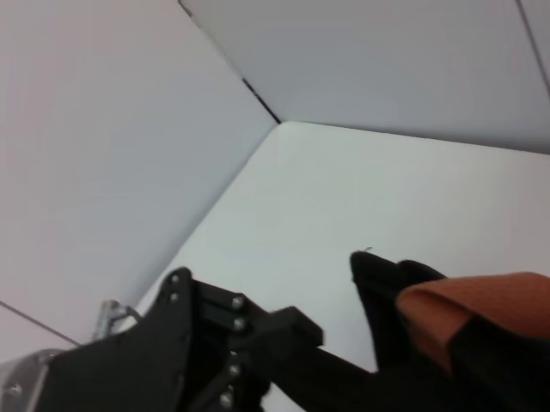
Operator: So how far is point (525,142) from point (1,113), in m?
Robot: 0.514
Operator: From the tabletop near (344,207), how far is point (66,204), in m?
Robot: 0.320
Operator: Which object, point (129,246) or point (347,318), has more distance to the camera?
Robot: point (129,246)
